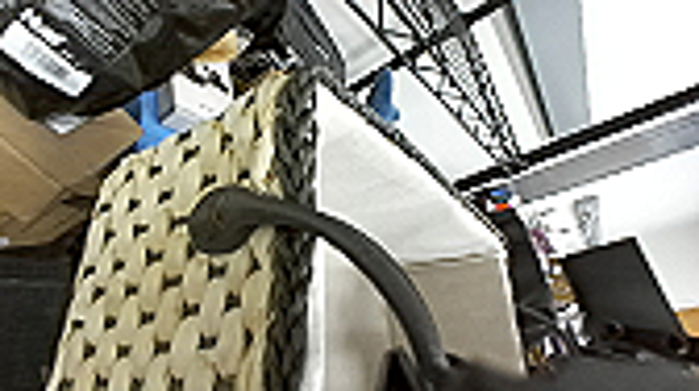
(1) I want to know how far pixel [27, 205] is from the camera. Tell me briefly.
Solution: Approximately 0.36m.
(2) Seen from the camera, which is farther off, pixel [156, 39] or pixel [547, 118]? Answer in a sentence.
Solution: Pixel [547, 118] is more distant.
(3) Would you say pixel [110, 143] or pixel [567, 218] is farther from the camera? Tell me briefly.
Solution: Pixel [567, 218], by depth.
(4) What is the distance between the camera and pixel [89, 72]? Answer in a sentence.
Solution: Pixel [89, 72] sits about 0.33m away.
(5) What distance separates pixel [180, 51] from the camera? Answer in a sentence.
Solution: Pixel [180, 51] sits about 0.34m away.
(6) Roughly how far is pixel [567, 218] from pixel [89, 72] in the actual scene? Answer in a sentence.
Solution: The distance is about 2.78m.
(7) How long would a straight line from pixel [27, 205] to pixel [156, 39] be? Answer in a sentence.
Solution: I'd say 0.20m.
